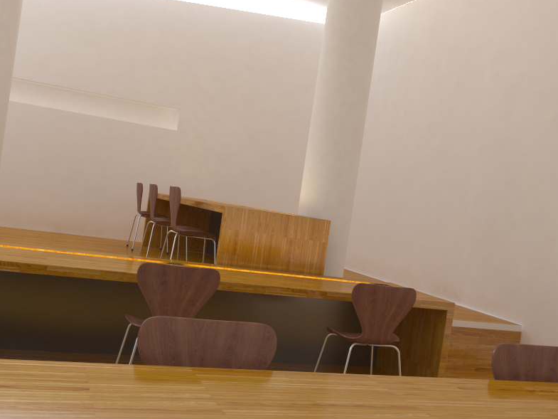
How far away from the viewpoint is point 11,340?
3615 mm

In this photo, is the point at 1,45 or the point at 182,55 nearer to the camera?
the point at 1,45

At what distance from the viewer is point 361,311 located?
3.31m

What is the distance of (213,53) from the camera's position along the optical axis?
7.69 metres

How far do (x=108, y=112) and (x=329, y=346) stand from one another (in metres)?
4.49

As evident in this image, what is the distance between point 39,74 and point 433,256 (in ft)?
15.4

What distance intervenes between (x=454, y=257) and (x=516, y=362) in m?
3.91

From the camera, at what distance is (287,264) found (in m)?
4.24

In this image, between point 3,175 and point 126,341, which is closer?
point 126,341

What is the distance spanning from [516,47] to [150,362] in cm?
484

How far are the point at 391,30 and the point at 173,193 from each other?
4.23m

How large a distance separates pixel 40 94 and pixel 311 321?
184 inches

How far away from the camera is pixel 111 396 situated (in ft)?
4.16

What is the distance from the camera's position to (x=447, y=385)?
1750 mm

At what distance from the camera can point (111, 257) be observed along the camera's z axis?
3.68m

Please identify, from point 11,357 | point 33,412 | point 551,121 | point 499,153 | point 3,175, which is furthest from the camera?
point 3,175

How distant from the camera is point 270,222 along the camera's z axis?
4.18 m

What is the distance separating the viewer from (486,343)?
4.83 meters

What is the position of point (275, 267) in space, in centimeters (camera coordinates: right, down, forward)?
(-2, 39, 421)

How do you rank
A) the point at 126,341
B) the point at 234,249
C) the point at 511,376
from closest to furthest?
the point at 511,376 → the point at 126,341 → the point at 234,249

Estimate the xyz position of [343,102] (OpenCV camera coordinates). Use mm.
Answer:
(492, -816, 4797)

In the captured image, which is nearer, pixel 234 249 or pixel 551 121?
pixel 234 249

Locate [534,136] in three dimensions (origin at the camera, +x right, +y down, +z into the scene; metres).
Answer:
(2.07, -0.59, 5.11)
